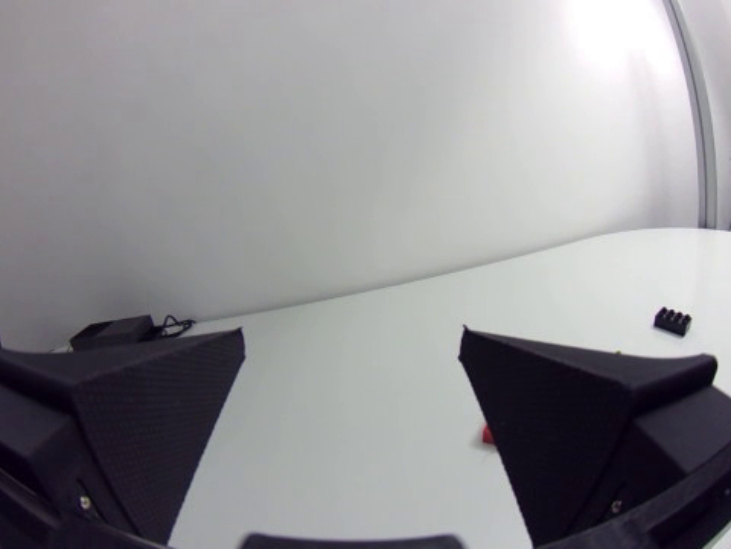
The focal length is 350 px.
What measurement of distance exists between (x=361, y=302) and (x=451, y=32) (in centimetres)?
68.0

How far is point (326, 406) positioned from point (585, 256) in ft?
2.300

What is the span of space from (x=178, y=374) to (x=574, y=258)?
870 millimetres

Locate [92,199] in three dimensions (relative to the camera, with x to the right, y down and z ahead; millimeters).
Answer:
(-713, -183, 679)

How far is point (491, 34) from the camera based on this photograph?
671 mm

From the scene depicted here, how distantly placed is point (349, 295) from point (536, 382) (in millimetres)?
769

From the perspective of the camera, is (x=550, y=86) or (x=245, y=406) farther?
(x=550, y=86)

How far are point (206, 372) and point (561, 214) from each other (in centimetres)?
97.4

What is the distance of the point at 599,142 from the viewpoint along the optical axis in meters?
0.788

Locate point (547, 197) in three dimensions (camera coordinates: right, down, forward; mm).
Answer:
(491, -197, 821)

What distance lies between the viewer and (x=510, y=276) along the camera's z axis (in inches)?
29.01

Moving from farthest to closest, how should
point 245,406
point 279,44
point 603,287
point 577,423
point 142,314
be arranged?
point 142,314 > point 279,44 > point 603,287 > point 245,406 > point 577,423

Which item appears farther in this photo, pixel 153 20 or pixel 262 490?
pixel 153 20

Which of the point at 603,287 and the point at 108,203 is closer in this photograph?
the point at 603,287

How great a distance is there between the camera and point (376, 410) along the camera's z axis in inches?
16.34

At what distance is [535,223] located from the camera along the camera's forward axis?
84.0cm

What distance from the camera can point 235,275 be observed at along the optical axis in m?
0.794

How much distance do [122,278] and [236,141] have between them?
0.485m

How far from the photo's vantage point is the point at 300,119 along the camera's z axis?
0.696 m

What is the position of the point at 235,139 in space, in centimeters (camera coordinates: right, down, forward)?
(-29.0, -29.8, 69.1)

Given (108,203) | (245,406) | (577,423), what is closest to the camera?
(577,423)

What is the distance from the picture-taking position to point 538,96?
73.3 centimetres

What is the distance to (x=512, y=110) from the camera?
2.422 feet
